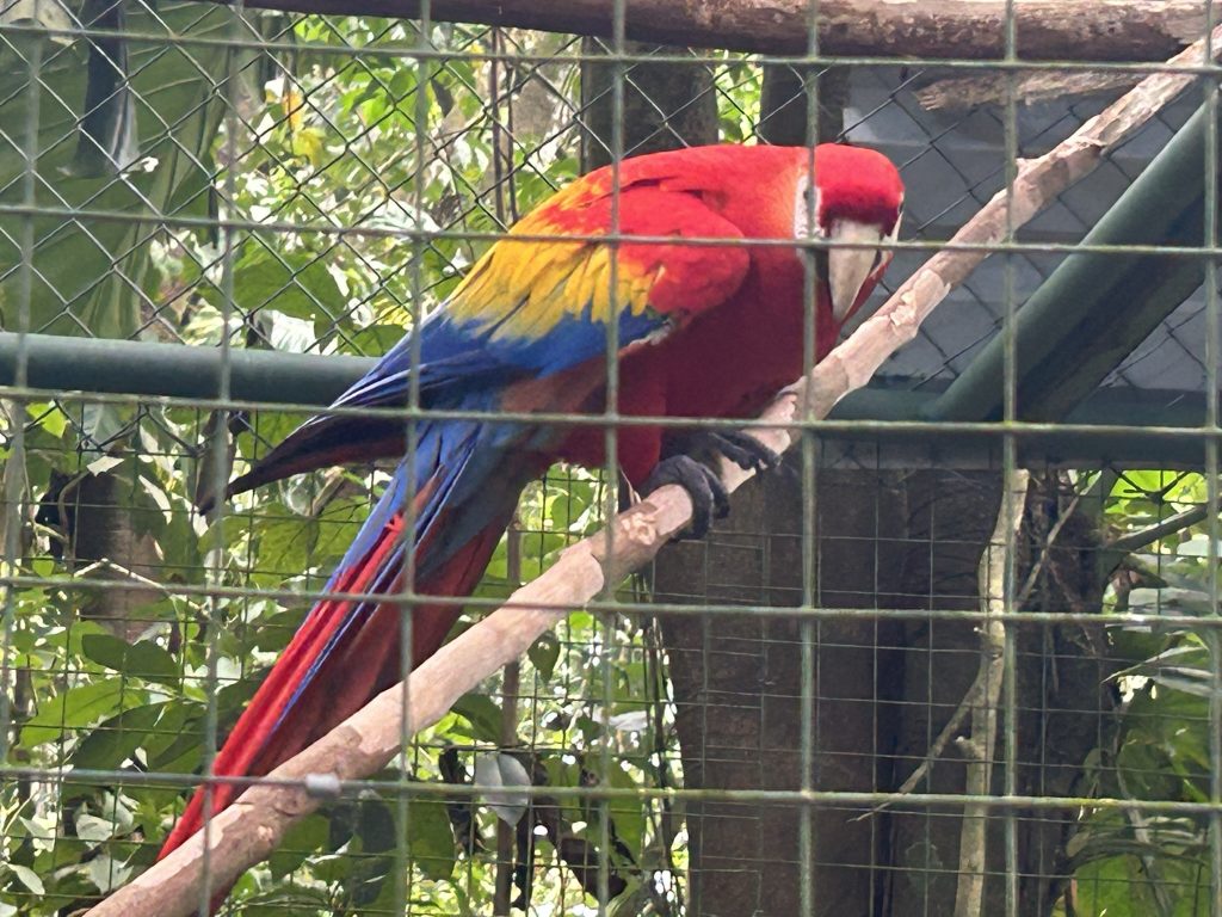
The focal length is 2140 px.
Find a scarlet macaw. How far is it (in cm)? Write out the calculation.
Location: (559, 364)
Edge pixels: (161, 854), (870, 151)
Apparent span = sqrt((870 - 161)**2 + (854 - 151)**2) = 998 px
True span ~ 77.0 cm
Depth = focal length * true span / apparent span = 2140 * 77.0 / 998 = 165.1 cm
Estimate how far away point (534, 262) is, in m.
1.671
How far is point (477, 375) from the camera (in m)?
1.672
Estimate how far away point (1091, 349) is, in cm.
159.7
